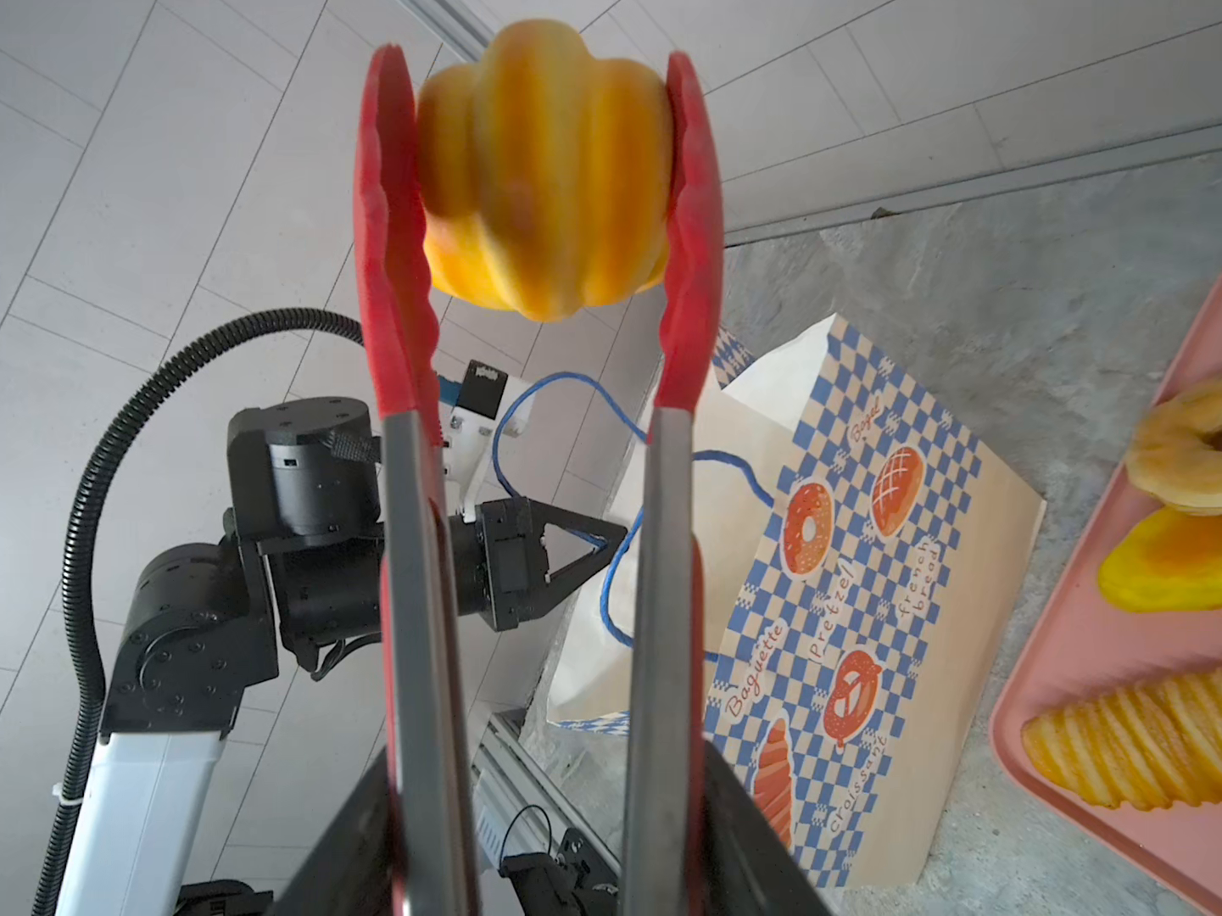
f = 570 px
width of the ridged bun = 5.4 centimeters
camera range to the long baguette = 30.5 centimeters
closest to lens, the paper bag or the ridged bun = The ridged bun
